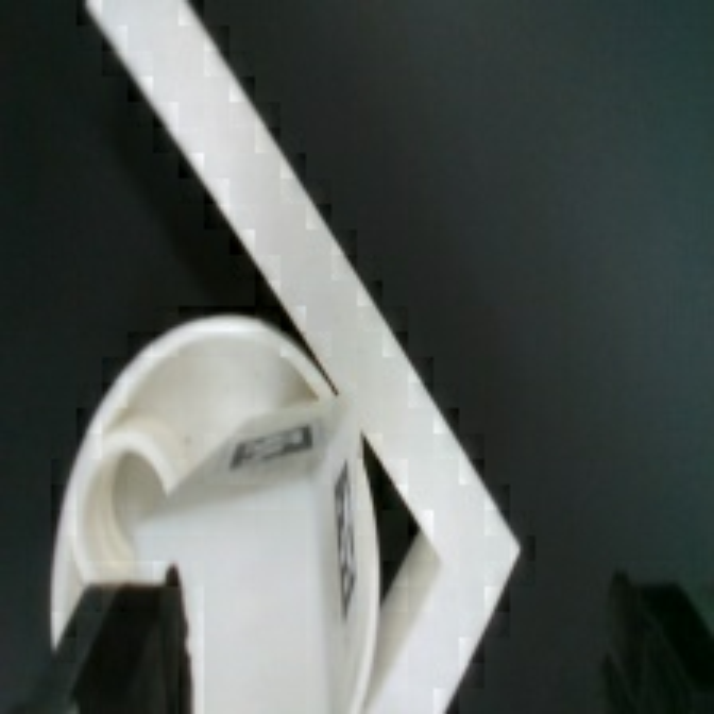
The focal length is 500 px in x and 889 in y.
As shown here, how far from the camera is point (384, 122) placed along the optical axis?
194 mm

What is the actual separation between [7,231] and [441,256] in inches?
6.19

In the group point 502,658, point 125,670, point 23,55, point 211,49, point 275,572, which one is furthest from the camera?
point 502,658

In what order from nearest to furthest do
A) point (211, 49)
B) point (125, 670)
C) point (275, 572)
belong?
point (125, 670) → point (275, 572) → point (211, 49)

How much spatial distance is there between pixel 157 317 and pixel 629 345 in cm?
18.7

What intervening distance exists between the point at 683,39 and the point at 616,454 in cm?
10.1

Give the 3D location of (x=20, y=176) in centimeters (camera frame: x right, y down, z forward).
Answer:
(-12.0, -3.5, 17.8)

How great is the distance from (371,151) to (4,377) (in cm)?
14.0

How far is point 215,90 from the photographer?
0.510ft

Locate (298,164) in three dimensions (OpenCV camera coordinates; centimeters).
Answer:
(-2.4, -4.0, 19.0)

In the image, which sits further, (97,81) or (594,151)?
(594,151)

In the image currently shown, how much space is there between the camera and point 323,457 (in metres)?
0.110

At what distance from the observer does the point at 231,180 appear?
15.7 centimetres

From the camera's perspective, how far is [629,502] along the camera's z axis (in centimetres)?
21.1

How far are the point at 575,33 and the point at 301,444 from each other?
0.504 ft

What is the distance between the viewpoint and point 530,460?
20.4cm

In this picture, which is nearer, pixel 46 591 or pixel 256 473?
pixel 256 473

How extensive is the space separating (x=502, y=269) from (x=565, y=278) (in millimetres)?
27

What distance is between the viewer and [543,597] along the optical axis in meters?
0.206

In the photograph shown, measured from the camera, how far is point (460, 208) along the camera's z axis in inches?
7.81

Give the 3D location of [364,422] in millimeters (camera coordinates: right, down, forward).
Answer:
(1, 13, 164)

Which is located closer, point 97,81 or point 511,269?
point 97,81

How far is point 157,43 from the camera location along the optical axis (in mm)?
153
